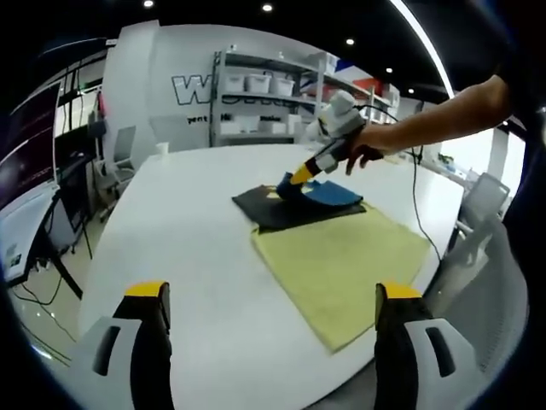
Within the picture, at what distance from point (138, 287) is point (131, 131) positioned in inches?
84.17

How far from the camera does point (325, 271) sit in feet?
0.842

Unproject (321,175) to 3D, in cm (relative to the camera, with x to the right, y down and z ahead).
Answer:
(17.5, -11.2, 68.7)

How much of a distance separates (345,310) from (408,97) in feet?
22.166

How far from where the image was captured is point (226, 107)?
2380 millimetres

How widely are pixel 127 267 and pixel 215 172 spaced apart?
1.535 feet

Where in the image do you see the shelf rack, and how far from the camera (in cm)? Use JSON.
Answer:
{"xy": [256, 107], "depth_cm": 261.2}

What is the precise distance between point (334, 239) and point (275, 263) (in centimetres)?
13.1

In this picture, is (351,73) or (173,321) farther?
(351,73)

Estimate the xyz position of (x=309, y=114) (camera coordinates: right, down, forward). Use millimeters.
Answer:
(608, -1654, 3034)

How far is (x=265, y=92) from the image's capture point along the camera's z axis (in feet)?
6.563

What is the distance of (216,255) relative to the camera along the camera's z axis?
0.270m

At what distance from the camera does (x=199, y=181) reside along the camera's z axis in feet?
1.773

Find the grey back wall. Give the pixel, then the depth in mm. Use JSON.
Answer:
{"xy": [162, 77], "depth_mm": 1665}

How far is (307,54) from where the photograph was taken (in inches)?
99.98

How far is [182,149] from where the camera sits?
1146mm

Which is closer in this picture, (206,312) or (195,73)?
(206,312)

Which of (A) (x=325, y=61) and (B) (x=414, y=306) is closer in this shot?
(B) (x=414, y=306)

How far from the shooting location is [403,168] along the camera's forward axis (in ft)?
3.666
